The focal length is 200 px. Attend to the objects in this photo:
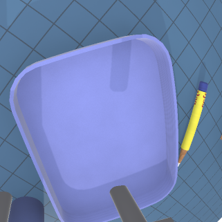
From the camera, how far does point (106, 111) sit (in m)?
0.15

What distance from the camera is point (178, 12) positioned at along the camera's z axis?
14.7 centimetres

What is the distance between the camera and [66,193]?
15.9cm

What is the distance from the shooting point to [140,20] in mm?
138

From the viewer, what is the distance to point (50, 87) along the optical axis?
0.13m

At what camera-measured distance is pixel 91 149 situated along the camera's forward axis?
15.3cm

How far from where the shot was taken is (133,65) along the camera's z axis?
0.471 ft

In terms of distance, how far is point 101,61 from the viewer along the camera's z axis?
134 mm

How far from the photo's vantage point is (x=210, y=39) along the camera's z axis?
0.542 ft
